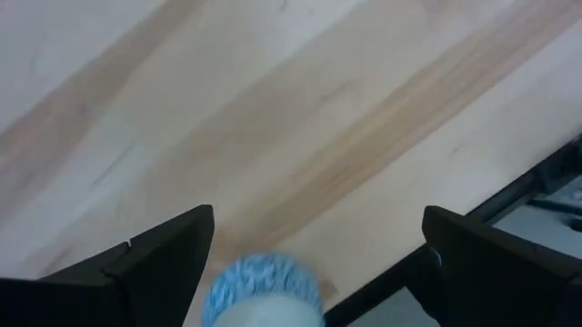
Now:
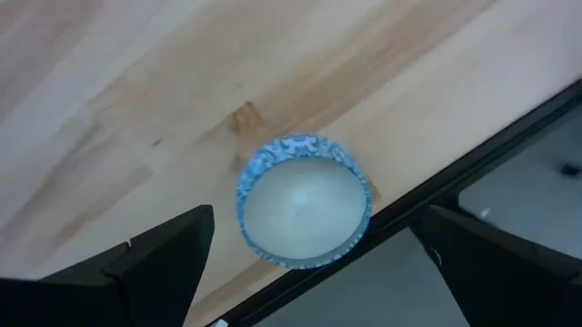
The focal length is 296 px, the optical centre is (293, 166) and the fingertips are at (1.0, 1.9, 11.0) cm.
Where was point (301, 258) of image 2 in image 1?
out of view
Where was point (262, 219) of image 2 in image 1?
out of view
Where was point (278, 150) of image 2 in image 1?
[238, 284]
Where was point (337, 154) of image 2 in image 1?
[293, 282]
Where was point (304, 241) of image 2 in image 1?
out of view
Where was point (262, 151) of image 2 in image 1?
[225, 279]
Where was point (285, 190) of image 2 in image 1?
[245, 323]
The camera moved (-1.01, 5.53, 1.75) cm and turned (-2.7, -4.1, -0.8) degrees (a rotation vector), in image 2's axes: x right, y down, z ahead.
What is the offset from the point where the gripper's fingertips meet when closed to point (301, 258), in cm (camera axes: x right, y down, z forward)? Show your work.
Same point in image 1: out of view, so can't triangulate
Depth by eye ≈ 14.1 cm
Right of the camera = (x − centre x) × depth ÷ focal length = (301 − 293) × 14.1 ÷ 296 = 0.4 cm
Down from the camera = (y − centre y) × depth ÷ focal length = (258 − 166) × 14.1 ÷ 296 = 4.4 cm
From the fingertips = (right, down, depth) − fingertips = (0.4, 4.4, 14.1) − (1.0, 1.9, 11.0) = (-0.6, 2.5, 3.1) cm
Between the fingers? no
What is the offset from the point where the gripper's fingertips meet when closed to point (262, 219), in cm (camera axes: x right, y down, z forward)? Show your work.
Same point in image 1: out of view, so can't triangulate
Depth by eye ≈ 13.2 cm
Right of the camera = (x − centre x) × depth ÷ focal length = (262 − 293) × 13.2 ÷ 296 = -1.4 cm
Down from the camera = (y − centre y) × depth ÷ focal length = (219 − 166) × 13.2 ÷ 296 = 2.4 cm
From the fingertips = (right, down, depth) − fingertips = (-1.4, 2.4, 13.2) − (1.0, 1.9, 11.0) = (-2.4, 0.5, 2.2) cm
Between the fingers? no
